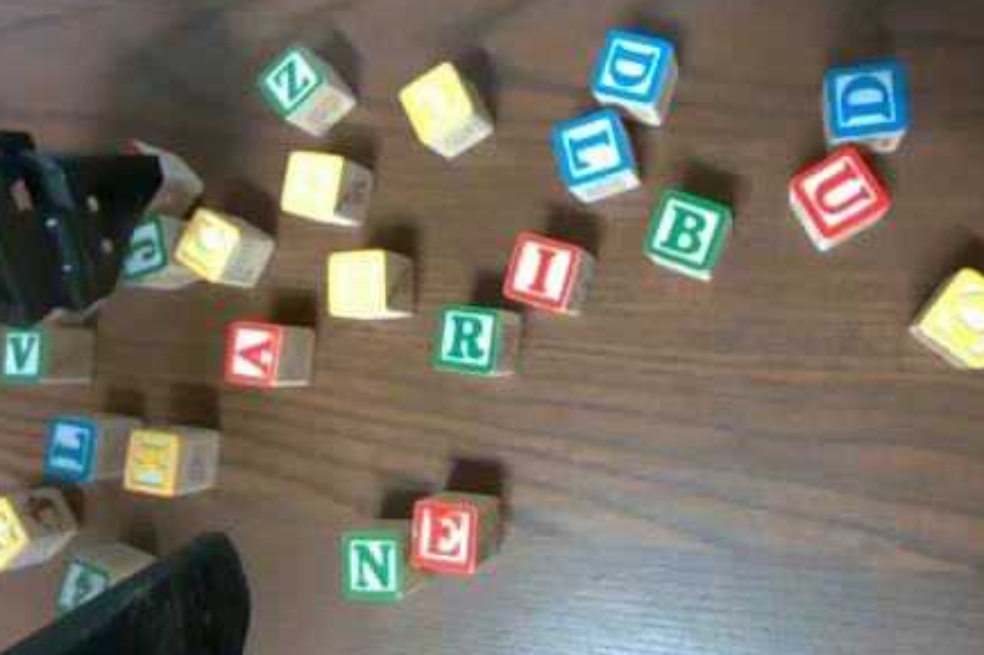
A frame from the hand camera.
Q1. Is the yellow block at x=436, y=98 to the right of the cube at x=971, y=320 or to the left of it, in the image?
A1. Left.

Q2. Toward the yellow block at x=436, y=98, does the cube at x=971, y=320 need to move up or down in the image?
A2. Up.

